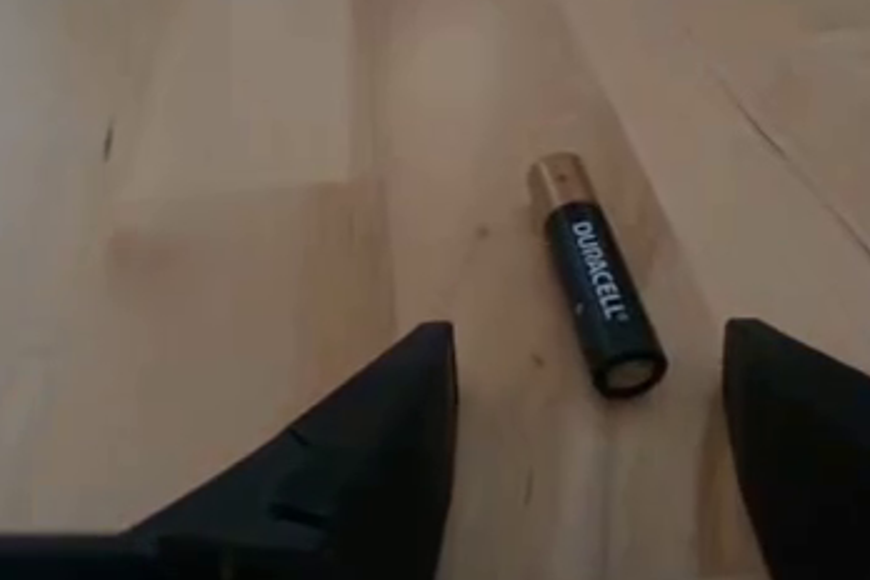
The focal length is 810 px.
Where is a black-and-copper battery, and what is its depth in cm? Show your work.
Pixel: (596, 301)
Edge pixels: (562, 288), (627, 262)
Span in the image = √((627 − 562)² + (288 − 262)²) = 70 px
True span ≈ 1.0 cm
Depth = focal length × true span ÷ span in the image = 810 × 1.0 ÷ 70 = 11.6 cm
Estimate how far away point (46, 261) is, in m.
0.129
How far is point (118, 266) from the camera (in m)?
0.128
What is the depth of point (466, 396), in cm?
11.0
